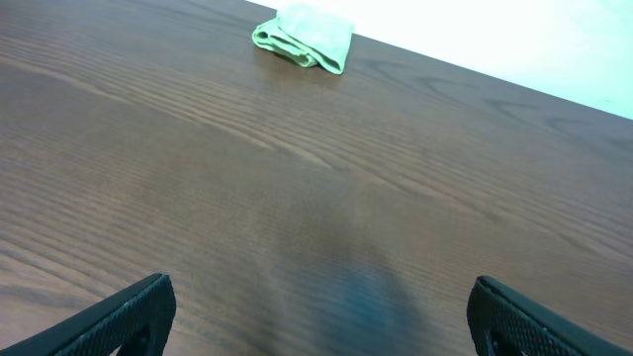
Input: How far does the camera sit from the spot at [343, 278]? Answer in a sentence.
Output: In camera coordinates, the spot at [343, 278] has a depth of 244 mm.
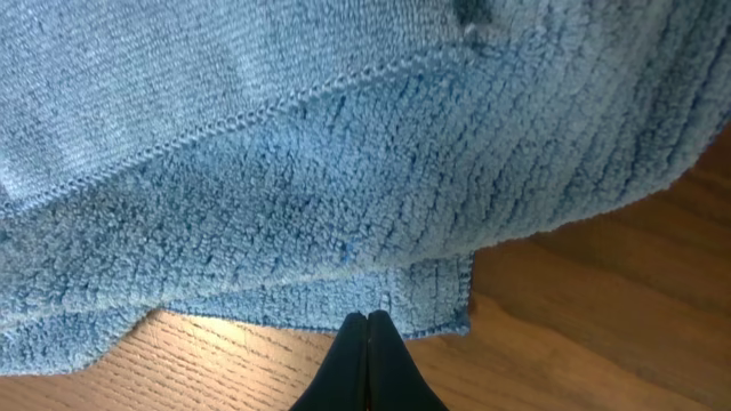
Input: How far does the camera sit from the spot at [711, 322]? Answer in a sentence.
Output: In camera coordinates, the spot at [711, 322] has a depth of 122 mm.
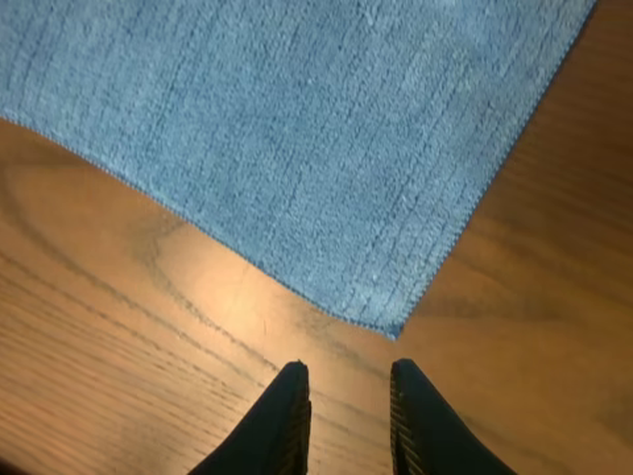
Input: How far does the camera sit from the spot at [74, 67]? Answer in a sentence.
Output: In camera coordinates, the spot at [74, 67] has a depth of 220 mm.
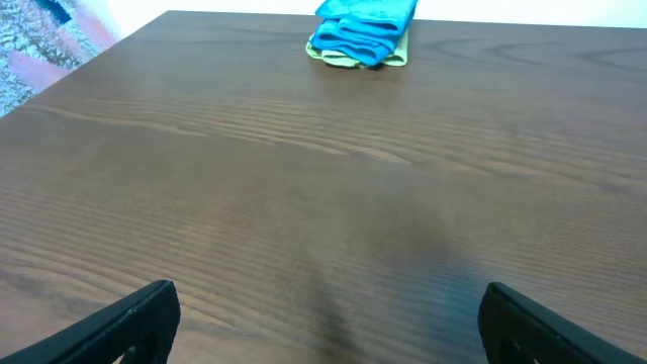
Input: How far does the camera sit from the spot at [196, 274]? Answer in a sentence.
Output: In camera coordinates, the spot at [196, 274] has a depth of 247 mm.
